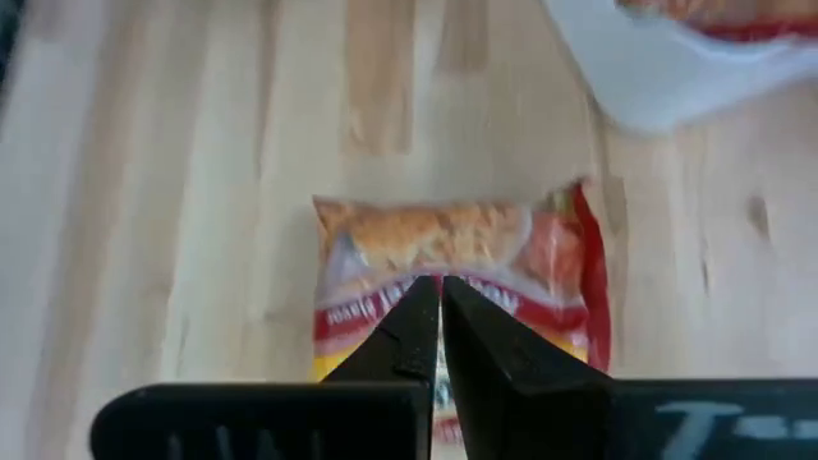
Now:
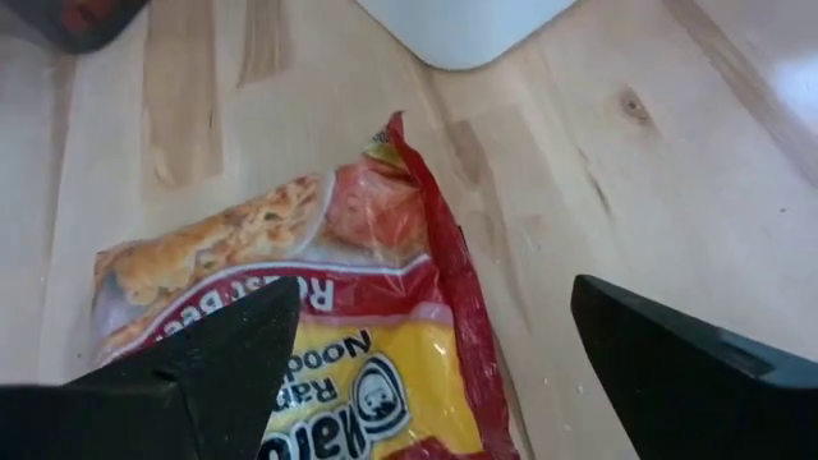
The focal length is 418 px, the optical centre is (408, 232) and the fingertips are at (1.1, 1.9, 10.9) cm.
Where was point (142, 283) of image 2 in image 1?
[374, 250]
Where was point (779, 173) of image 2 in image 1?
out of view
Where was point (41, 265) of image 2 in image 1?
[253, 184]
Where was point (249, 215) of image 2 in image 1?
[460, 226]
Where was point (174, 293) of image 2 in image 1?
[399, 268]
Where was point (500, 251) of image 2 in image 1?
[617, 293]
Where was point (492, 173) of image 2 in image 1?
[629, 230]
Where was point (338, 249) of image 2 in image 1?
[526, 278]
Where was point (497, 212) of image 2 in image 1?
[624, 263]
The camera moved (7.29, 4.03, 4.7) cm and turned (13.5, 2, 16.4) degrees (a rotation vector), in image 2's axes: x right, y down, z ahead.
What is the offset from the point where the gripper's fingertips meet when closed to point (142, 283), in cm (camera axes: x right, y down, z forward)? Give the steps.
In image 1: (374, 250)
Lens distortion: small
Without the rotation = (374, 250) rotated by (-13.5, -2, -16.4) degrees = (379, 362)
Disparity in x = 379 - 142 = 237 px
Pixels from centre = 379 - 408 = -29 px
Depth = (focal length * move right - pixels from centre * move ahead) / disparity = (418 * 7.29 - (-29) * 4.7) / 237 = (3047.22 - (-136.3)) / 237 = 3183.52 / 237 = 13.4 cm
Right of the camera = (x - centre x) * depth / focal length = (142 - 408) * 13.4 / 418 = -8.5 cm
Down from the camera = (y - centre y) * depth / focal length = (283 - 232) * 13.4 / 418 = 1.6 cm
From the fingertips = (right, down, depth) - fingertips = (-8.5, 1.6, 13.4) - (1.1, 1.9, 10.9) = (-9.6, -0.3, 2.5) cm
Between the fingers? no
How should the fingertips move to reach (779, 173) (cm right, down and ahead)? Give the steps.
In image 1: out of view, so can't triangulate
Depth: about 14.2 cm
Right of the camera: about 12.8 cm
Down from the camera: about -2.0 cm
From the fingertips = (right, down, depth) - fingertips = (12.8, -2.0, 14.2) - (1.1, 1.9, 10.9) = (11.7, -3.9, 3.3) cm
Between the fingers? no
